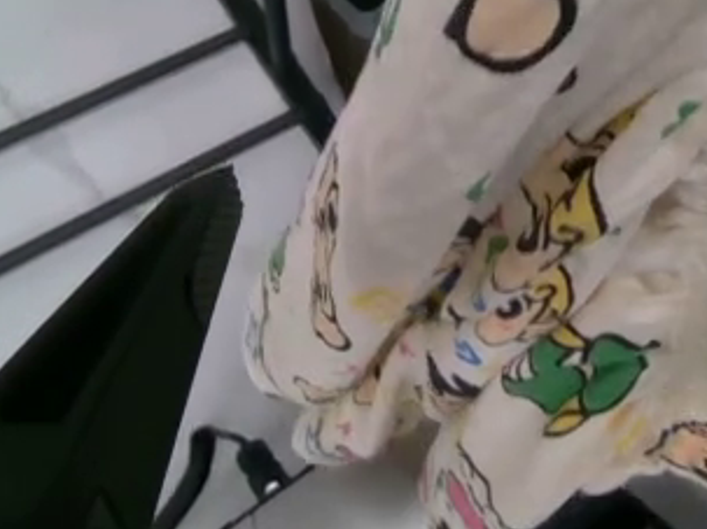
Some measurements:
[request] What's the camera depth reading for the spot at (295, 94)? [cm] Digits only.
[reply] 93.6
[request] quick q: the spot at (164, 106) farther from cam than the spot at (220, 518)? Write 1 for yes and 0 for no.
[reply] 1
[request] depth of the spot at (274, 66)
[cm] Digits only.
[reply] 93.1
[request] the camera and the spot at (213, 408) less than 40 cm apart? Write 1 for yes and 0 for no.
[reply] 0
[request] depth from camera for the spot at (124, 43)
[cm] Digits only.
[reply] 98.4
[request] The spot at (318, 17) is how far from the camera? [cm] Digits only.
[reply] 86.5
